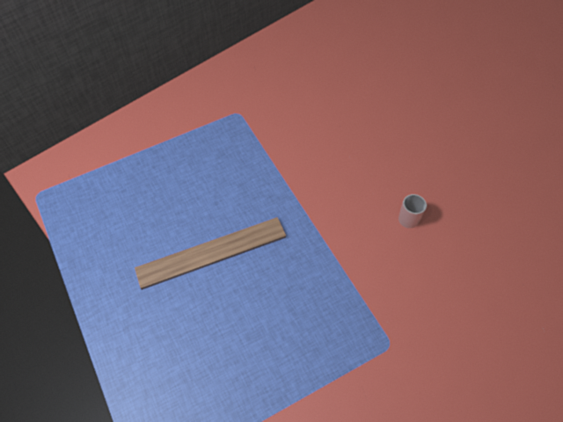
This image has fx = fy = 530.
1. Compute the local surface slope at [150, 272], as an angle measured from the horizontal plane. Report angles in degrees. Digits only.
0
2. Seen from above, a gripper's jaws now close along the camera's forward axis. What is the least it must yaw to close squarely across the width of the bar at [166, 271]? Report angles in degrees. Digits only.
22
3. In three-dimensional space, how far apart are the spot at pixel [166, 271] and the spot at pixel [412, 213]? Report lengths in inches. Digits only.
13.6
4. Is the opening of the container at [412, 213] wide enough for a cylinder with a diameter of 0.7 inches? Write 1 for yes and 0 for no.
1
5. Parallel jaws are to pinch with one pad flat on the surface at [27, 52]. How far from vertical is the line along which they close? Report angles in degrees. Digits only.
90
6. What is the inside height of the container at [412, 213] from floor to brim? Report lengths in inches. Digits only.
1.5
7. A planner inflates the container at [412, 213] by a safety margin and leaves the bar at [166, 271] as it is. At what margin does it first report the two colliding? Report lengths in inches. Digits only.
6.5
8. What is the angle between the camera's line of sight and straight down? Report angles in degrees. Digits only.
31
